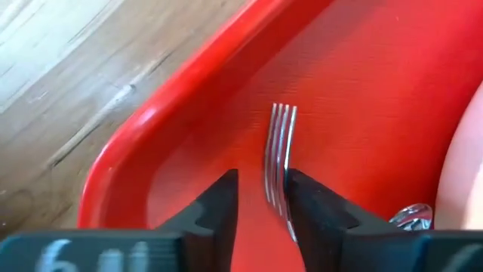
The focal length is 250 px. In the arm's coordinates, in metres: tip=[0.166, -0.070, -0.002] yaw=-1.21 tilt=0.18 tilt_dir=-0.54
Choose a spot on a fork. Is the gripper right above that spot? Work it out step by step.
Fork: at (282, 124)
Spot straight below the gripper: (262, 175)
Gap right in the image ≈ 0.008 m
Gap up in the image ≈ 0.025 m
Image right, in the arm's axes = (cos(yaw), sin(yaw)) = (cos(-1.21), sin(-1.21)) = (0.353, -0.936)
Image up, in the arm's axes = (-sin(yaw), cos(yaw)) = (0.936, 0.353)
Move = gap right · image right + gap up · image up = 0.008 · (0.353, -0.936) + 0.025 · (0.936, 0.353) = (0.026, 0.001) m
New position = tip + move = (0.166, -0.070) + (0.026, 0.001) = (0.192, -0.069) m
Distance to move = √(0.026² + 0.001²) = 0.026 m
Lined up (within 0.02 m)? 0.026 ≥ 0.02, so no
